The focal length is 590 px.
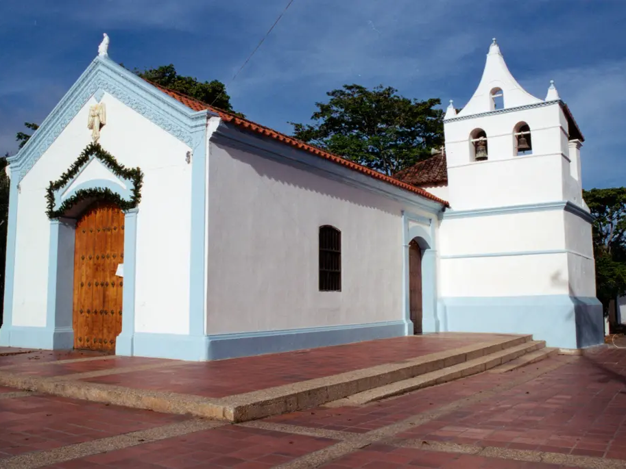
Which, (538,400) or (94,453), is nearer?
(94,453)

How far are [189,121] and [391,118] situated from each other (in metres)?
24.8

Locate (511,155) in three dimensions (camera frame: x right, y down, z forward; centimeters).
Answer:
(524, -209, 1556)

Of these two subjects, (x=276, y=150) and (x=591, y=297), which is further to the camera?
(x=591, y=297)

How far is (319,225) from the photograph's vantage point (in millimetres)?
11618

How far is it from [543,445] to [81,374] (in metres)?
5.49

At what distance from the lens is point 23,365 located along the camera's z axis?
8407 millimetres

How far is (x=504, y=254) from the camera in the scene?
50.5ft

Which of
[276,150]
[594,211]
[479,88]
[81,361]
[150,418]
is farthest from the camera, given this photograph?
[594,211]

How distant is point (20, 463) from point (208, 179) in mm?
5628

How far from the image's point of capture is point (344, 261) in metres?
12.4

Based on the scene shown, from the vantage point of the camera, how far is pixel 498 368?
10.4 meters

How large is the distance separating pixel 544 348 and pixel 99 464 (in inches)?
469

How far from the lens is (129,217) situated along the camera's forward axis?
33.0ft

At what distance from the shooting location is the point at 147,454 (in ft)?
14.3

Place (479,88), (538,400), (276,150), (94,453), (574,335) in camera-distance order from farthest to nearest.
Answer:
(479,88), (574,335), (276,150), (538,400), (94,453)

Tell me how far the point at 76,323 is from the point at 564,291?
1118 cm

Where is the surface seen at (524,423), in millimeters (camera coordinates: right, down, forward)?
(2049, 1830, 5691)

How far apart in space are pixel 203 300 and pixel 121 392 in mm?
2860

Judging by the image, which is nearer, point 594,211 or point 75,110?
point 75,110

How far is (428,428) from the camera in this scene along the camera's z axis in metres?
5.44

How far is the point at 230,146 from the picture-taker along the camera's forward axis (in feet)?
31.5

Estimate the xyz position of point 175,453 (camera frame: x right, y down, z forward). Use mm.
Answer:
(-1035, 1655, 4430)
